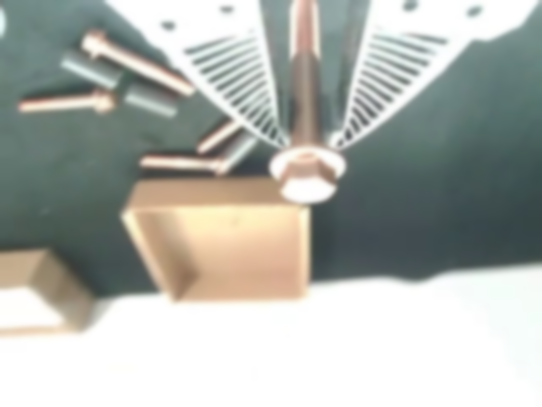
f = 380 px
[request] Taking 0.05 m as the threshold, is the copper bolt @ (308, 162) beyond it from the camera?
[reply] yes
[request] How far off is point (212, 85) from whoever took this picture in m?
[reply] Roughly 0.095 m.
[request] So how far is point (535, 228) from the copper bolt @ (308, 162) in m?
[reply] It comes to 0.387 m.
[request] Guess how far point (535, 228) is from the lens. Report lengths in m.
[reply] Its depth is about 0.394 m.
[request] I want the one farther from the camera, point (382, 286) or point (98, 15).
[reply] Point (382, 286) is further away.
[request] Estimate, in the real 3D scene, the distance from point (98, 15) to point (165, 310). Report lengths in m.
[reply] Around 0.342 m, point to point.
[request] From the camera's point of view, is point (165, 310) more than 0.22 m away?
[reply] yes
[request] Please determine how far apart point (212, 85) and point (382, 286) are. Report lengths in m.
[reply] roughly 0.402 m
